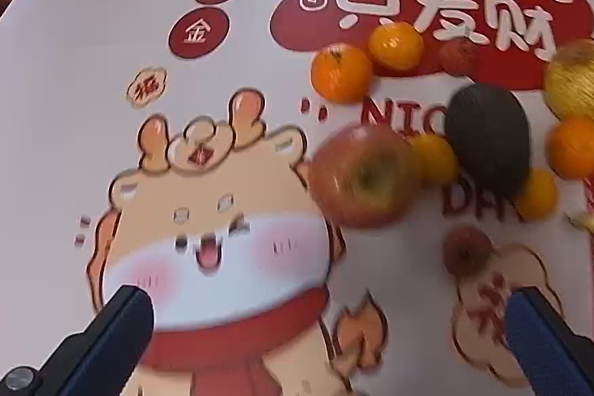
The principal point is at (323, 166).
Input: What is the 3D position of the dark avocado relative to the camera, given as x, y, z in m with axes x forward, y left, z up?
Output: [0.242, -0.102, 0.019]
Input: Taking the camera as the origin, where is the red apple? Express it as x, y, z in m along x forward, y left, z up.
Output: [0.229, -0.022, -0.003]
